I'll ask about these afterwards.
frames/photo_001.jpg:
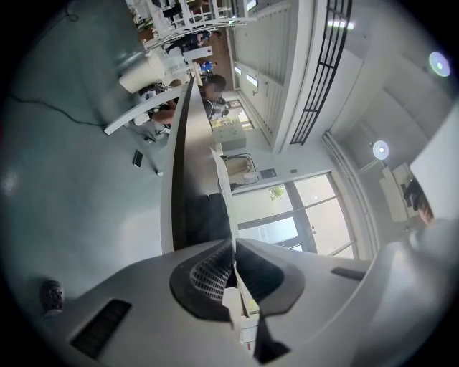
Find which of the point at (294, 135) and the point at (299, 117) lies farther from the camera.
the point at (294, 135)
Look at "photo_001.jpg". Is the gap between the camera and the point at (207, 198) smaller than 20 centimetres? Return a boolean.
false
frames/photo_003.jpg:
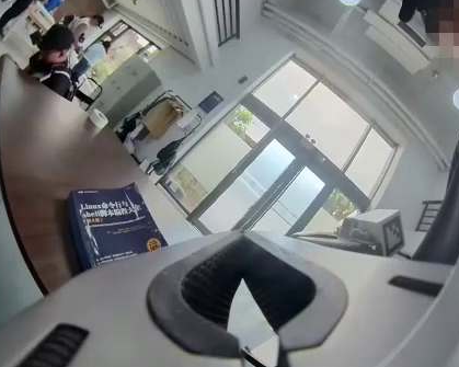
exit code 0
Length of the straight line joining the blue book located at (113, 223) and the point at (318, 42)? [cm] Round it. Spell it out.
four hundred fifty centimetres
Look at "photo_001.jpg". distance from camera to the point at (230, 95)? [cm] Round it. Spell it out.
five hundred twenty-eight centimetres
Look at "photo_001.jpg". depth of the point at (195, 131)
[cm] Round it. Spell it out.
thirty-two centimetres
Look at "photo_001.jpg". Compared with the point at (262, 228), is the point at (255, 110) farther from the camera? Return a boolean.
true
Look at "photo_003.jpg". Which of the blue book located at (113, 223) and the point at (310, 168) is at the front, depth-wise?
the blue book located at (113, 223)
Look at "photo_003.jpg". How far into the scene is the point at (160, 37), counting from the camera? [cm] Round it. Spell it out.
three hundred one centimetres
